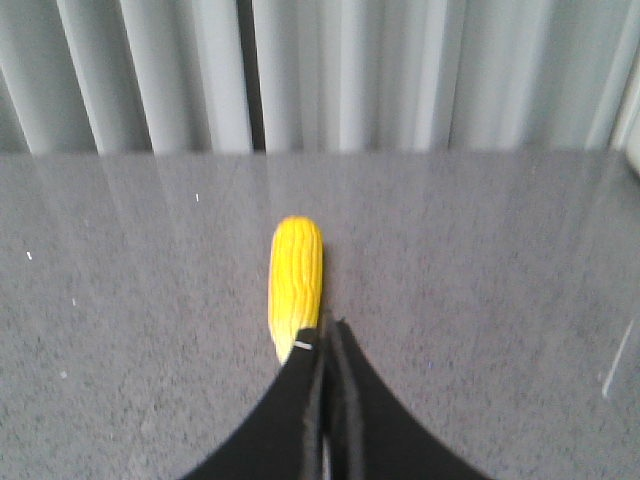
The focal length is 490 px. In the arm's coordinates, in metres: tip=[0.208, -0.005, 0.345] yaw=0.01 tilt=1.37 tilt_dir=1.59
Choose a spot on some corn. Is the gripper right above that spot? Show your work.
Corn: at (296, 247)
Where the gripper would land: below the picture
Gap right in the picture ~ -0.034 m
Gap up in the picture ~ 0.305 m
Picture right, in the arm's axes = (cos(yaw), sin(yaw)) = (cos(0.01), sin(0.01)) = (1.000, 0.010)
Picture up, in the arm's axes = (-sin(yaw), cos(yaw)) = (-0.010, 1.000)
Move = gap right * picture right + gap up * picture up = -0.034 * (1.000, 0.010) + 0.305 * (-0.010, 1.000) = (-0.037, 0.305) m
Target = tip + move = (0.208, -0.005) + (-0.037, 0.305) = (0.171, 0.300) m
Distance to move = sqrt((-0.037)**2 + 0.305**2) = 0.307 m
Lined up (within 0.02 m)? 0.307 >= 0.02, so no
